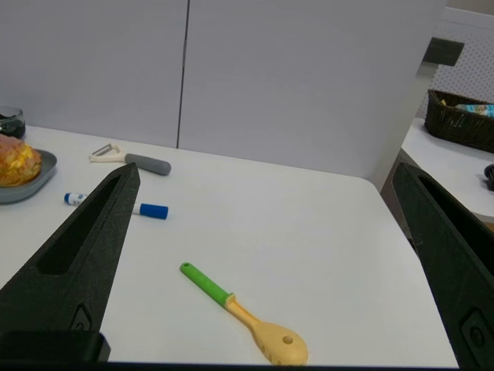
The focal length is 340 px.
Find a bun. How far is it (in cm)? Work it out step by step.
Pixel: (8, 158)
Opposite edges: (1, 186), (18, 139)
Apparent size = √((18 − 1)² + (186 − 139)²) = 50 px
Actual size ≈ 7.0 cm
Depth = focal length × actual size ÷ apparent size = 340 × 7.0 ÷ 50 = 47.6 cm
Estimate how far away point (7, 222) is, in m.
0.42
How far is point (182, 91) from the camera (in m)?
0.60
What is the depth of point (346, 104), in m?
0.61
